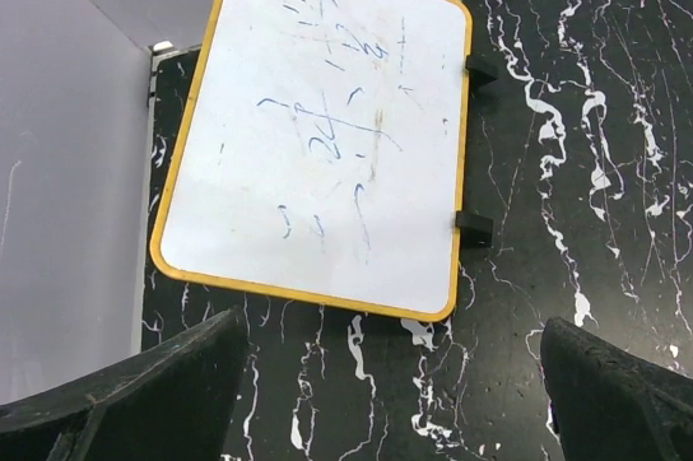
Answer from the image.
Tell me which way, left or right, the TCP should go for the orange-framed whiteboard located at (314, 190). left
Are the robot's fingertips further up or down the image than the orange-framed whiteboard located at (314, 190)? down
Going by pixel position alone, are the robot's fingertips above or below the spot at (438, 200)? below
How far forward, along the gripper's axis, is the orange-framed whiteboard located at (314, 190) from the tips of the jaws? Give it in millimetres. 186 mm
